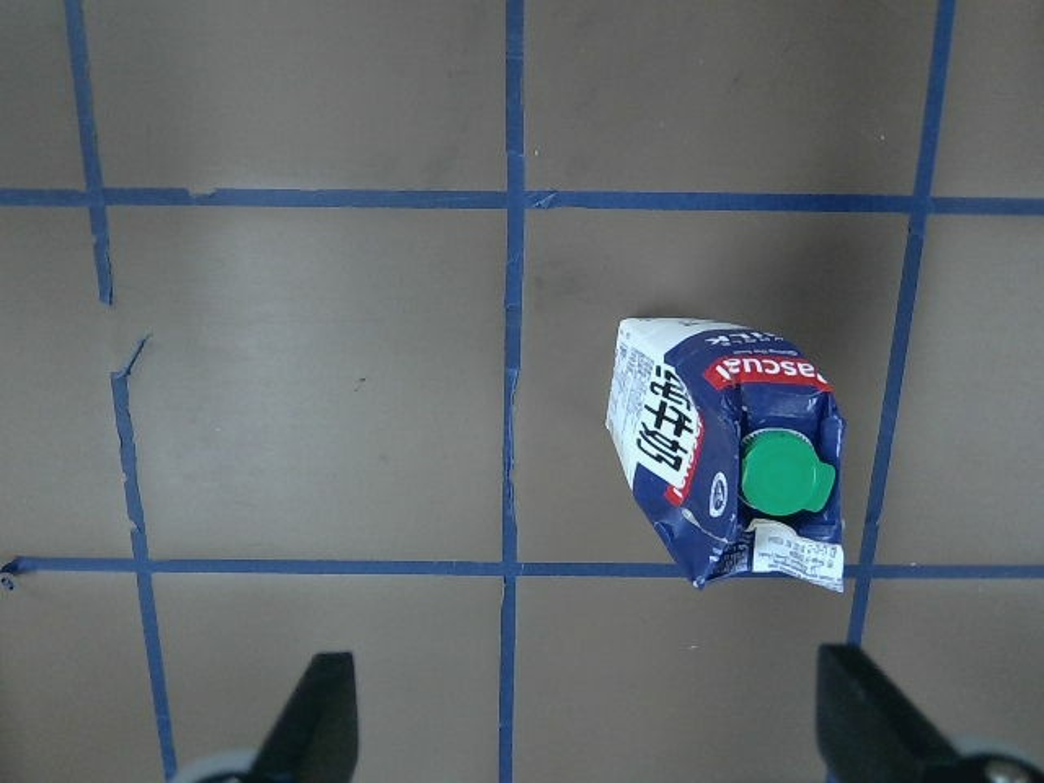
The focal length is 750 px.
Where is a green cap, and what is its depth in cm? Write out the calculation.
Pixel: (785, 480)
Edges: (743, 473), (834, 473)
Size in the image = 834 - 743 = 91 px
Physical size: about 3.5 cm
Distance = focal length * physical size / size in the image = 750 * 3.5 / 91 = 28.8 cm
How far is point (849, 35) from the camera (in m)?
0.421
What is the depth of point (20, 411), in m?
0.474
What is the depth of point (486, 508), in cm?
49.4
